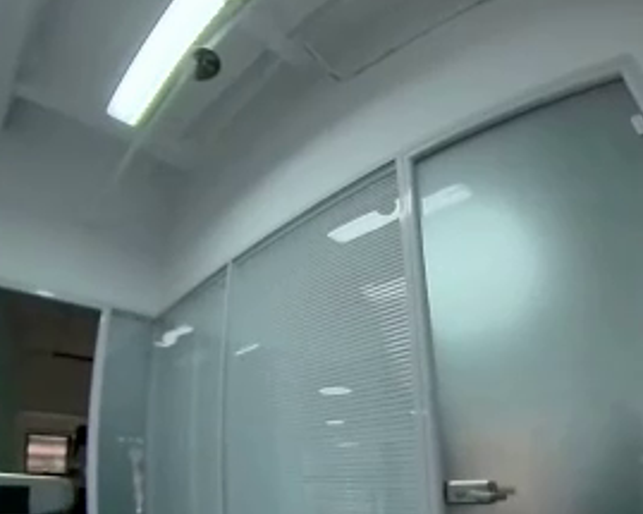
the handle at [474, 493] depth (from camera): 0.8 m
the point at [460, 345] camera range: 1.0 m
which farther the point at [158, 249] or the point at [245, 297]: the point at [158, 249]
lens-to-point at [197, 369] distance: 2.0 m
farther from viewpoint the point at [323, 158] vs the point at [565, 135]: the point at [323, 158]
